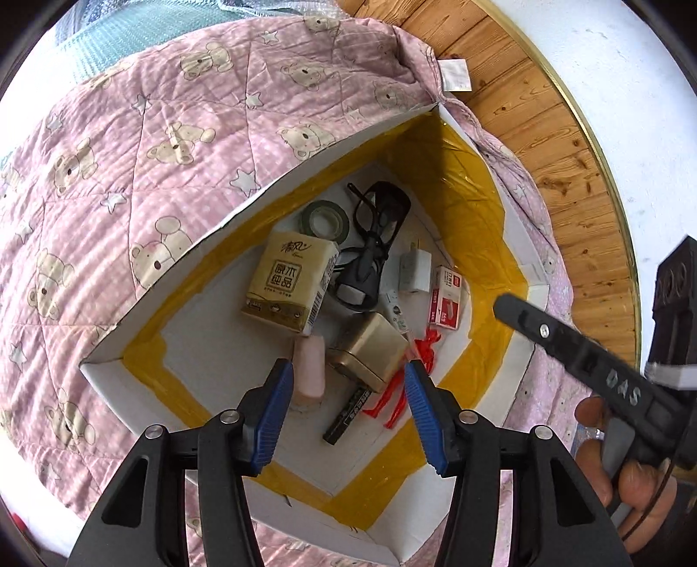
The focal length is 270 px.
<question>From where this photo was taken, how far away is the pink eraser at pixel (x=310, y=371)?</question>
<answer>About 19.1 cm</answer>
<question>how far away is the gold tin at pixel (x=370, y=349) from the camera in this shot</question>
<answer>About 20.7 cm</answer>
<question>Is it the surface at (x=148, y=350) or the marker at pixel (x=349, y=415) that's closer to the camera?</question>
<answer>The surface at (x=148, y=350)</answer>
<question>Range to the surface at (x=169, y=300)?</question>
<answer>About 12.4 cm</answer>
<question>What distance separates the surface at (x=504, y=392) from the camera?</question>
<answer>About 18.4 cm</answer>
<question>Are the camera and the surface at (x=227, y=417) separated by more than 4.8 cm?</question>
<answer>Yes</answer>
